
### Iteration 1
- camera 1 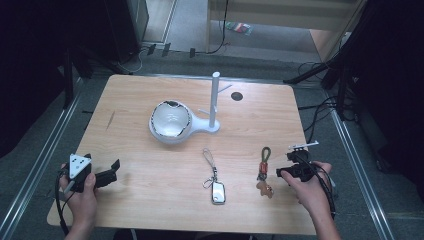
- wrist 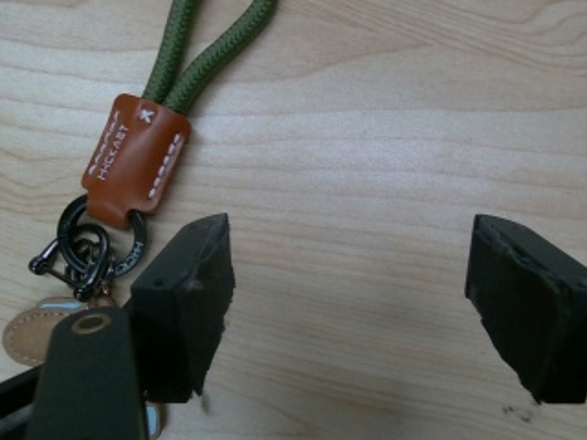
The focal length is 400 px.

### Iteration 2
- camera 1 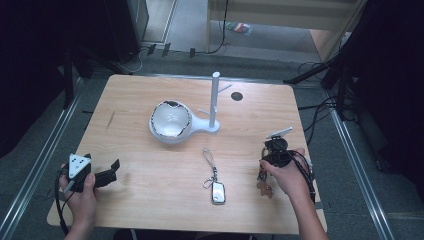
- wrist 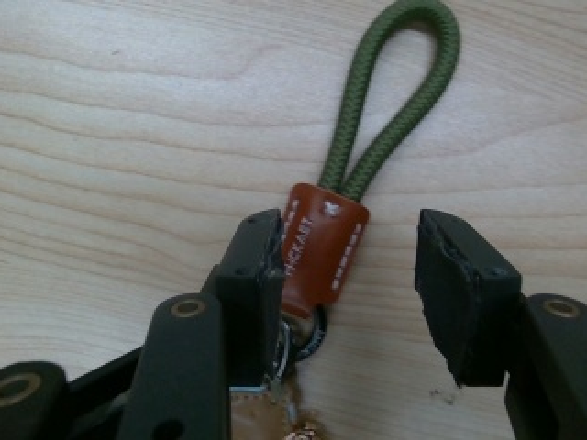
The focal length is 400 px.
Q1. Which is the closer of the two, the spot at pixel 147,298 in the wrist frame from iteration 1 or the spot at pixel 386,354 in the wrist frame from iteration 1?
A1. The spot at pixel 147,298 in the wrist frame from iteration 1

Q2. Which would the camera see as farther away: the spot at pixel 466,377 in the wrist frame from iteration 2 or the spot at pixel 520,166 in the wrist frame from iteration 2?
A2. The spot at pixel 520,166 in the wrist frame from iteration 2

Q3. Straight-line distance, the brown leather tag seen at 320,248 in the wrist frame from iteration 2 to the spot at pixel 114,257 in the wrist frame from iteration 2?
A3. Roughly 69 mm

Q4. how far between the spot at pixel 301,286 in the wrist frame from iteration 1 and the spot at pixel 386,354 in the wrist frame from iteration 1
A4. Roughly 36 mm

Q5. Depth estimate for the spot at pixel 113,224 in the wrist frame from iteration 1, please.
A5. Roughly 125 mm

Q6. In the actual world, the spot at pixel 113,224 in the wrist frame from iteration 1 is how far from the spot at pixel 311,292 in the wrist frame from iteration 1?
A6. Roughly 65 mm

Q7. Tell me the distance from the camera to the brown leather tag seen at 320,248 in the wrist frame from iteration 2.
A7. Roughly 118 mm

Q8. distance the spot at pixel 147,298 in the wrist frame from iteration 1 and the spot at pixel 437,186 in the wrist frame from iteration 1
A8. Roughly 101 mm

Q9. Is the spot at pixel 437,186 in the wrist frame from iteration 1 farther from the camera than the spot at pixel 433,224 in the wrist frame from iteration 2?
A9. Yes

